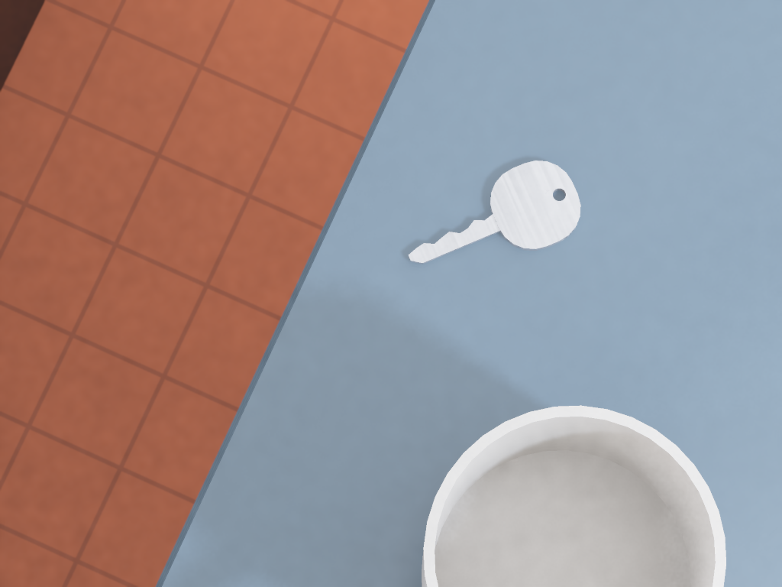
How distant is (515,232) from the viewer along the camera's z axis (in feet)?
3.06

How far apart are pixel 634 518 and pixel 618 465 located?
0.02m

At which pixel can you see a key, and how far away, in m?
[518, 212], 0.935 m

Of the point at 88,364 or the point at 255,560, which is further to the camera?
the point at 88,364

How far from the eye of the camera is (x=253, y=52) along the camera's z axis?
1692 mm

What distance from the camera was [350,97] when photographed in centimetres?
168.7

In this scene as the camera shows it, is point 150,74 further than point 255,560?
Yes

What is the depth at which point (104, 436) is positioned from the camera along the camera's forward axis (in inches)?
65.10

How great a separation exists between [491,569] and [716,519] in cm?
9.4

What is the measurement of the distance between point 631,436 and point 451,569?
0.08 metres

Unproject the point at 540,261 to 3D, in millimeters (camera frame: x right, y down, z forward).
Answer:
(45, -10, 935)

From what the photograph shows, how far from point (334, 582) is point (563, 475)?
76 millimetres

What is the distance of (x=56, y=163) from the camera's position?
168.1 centimetres

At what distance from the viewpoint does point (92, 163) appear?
5.514 ft

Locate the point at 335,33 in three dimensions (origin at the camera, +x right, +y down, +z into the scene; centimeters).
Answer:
(-3.1, -14.3, 169.4)

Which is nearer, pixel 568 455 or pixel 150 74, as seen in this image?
pixel 568 455

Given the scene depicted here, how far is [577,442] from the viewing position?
2.957ft

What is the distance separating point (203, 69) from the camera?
66.54 inches
